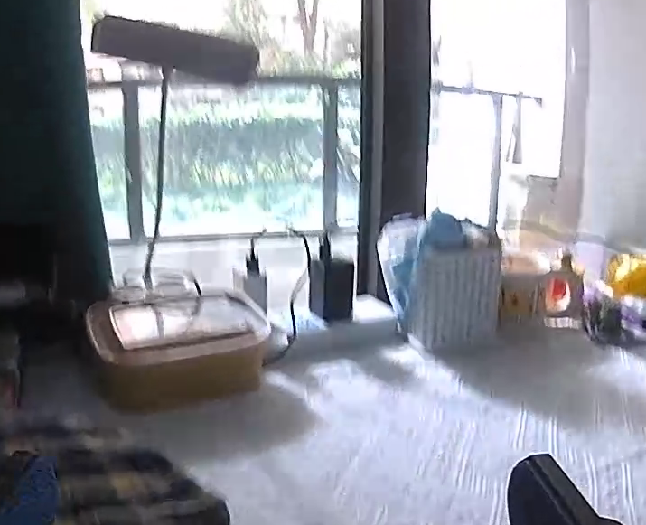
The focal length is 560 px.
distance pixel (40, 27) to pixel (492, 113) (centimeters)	213.7
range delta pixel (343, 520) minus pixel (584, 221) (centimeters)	-195.1
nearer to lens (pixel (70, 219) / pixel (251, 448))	pixel (251, 448)
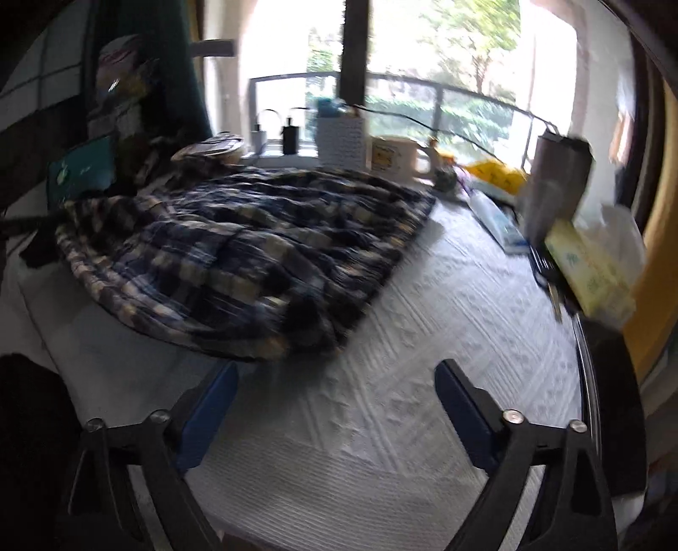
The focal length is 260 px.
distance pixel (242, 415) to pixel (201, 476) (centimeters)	4.2
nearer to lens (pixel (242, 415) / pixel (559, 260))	pixel (242, 415)
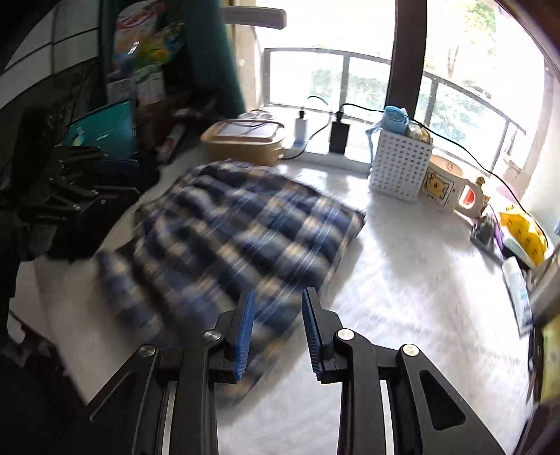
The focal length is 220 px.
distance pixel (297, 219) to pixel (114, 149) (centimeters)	48.5
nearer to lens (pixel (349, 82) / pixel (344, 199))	pixel (344, 199)
